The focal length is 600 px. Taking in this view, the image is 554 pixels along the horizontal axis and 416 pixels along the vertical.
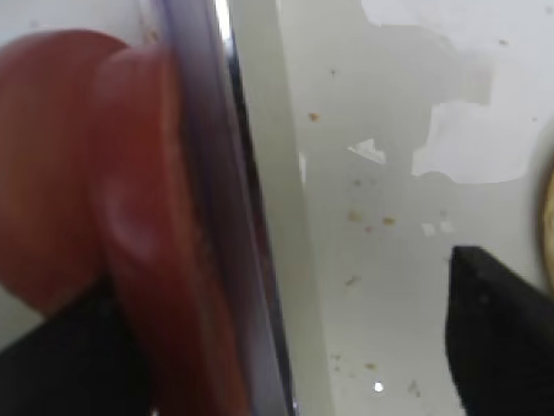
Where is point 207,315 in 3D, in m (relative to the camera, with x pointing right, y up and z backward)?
(-0.012, -0.019, -0.110)

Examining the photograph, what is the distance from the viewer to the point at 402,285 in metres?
0.171

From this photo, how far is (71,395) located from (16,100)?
0.144 ft

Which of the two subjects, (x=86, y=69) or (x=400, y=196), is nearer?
(x=86, y=69)

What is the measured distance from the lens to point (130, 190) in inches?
3.68

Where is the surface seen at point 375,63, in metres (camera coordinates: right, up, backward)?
(0.024, 0.035, -0.143)

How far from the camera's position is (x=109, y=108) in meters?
0.096

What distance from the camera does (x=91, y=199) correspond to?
96mm

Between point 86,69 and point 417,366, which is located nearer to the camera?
point 86,69

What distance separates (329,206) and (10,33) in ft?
0.293

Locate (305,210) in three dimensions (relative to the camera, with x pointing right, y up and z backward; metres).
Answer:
(0.008, -0.001, -0.162)

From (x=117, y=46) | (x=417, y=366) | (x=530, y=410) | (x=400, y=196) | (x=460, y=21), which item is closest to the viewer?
(x=530, y=410)

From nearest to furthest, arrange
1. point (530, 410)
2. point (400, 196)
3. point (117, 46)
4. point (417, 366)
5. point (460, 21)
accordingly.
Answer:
1. point (530, 410)
2. point (117, 46)
3. point (460, 21)
4. point (400, 196)
5. point (417, 366)

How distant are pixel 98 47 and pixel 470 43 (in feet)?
0.280

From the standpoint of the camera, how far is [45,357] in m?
0.082

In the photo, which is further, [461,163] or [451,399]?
[451,399]

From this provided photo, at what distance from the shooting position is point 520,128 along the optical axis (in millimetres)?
149

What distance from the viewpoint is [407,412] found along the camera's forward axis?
7.57 inches

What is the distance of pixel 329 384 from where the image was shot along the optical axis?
18.8cm

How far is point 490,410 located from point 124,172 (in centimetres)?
7.0

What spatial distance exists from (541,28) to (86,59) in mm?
103

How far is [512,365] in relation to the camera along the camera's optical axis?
0.294ft

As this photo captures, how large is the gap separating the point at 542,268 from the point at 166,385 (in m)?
0.110
